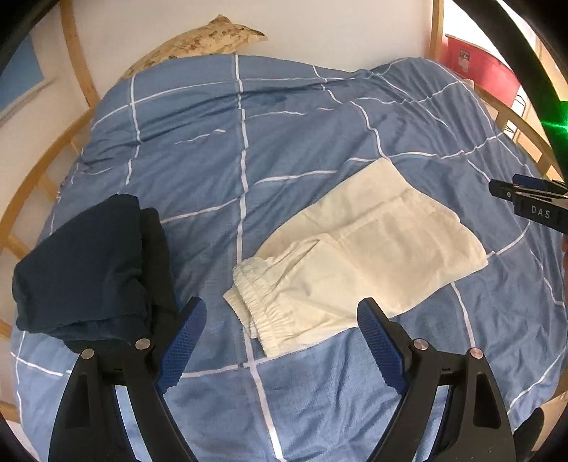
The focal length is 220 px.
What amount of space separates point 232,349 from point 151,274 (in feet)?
0.44

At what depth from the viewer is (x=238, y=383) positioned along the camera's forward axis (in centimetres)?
22.0

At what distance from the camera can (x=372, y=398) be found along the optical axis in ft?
0.65

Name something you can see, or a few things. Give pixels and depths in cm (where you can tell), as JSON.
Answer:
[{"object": "dark folded garment", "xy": [92, 263]}, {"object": "patterned pillow", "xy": [199, 43]}, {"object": "cream pants", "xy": [359, 259]}, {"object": "blue checked duvet", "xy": [249, 149], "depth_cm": 42.3}]

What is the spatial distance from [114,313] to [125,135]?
0.61 meters

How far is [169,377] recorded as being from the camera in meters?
0.06

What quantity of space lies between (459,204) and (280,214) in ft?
1.21

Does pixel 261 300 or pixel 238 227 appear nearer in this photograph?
pixel 261 300

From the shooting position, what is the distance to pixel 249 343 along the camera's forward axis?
24.8cm

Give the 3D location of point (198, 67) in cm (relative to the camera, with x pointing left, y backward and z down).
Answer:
(24.8, -46.5, -52.0)

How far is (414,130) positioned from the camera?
46.5 centimetres

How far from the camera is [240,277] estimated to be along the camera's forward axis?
28.1 cm

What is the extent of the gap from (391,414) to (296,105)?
0.72m

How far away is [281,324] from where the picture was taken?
0.822ft

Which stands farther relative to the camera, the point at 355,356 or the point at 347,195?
the point at 347,195

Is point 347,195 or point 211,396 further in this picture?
point 347,195

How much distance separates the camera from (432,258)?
0.26m

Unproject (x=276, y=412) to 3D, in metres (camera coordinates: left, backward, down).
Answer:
(0.006, -0.200, 0.202)
